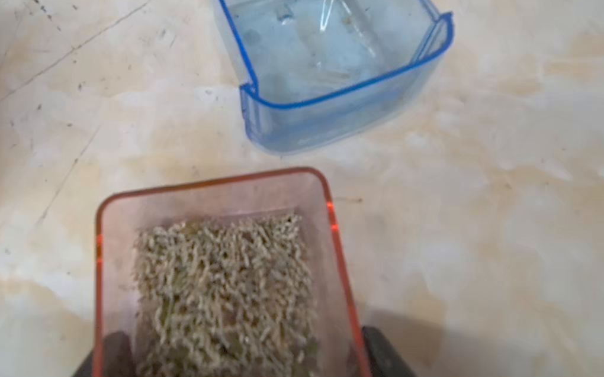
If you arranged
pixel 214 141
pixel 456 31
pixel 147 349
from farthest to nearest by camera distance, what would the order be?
pixel 456 31 > pixel 214 141 > pixel 147 349

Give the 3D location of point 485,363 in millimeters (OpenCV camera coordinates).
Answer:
(43, 39, 111)

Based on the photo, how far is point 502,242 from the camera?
0.395 ft

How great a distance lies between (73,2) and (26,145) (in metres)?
0.053

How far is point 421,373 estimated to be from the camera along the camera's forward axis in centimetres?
10.9

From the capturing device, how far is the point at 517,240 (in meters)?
0.121

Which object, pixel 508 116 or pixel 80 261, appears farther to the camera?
pixel 508 116

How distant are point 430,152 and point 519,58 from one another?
0.150 feet

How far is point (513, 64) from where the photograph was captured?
0.137 metres

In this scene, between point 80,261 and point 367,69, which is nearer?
point 80,261

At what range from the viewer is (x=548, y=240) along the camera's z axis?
4.81 inches

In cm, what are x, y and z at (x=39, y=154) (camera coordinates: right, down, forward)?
(-8.0, -0.9, 11.0)

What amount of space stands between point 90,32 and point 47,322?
87 millimetres

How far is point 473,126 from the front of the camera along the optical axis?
129 mm

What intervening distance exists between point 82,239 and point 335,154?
3.01 inches

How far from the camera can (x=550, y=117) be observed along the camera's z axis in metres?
0.133

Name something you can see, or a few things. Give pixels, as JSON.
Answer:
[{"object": "clear red-edged tray", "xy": [225, 310]}, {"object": "empty clear blue tray", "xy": [329, 34]}]

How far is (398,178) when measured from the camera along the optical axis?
122mm
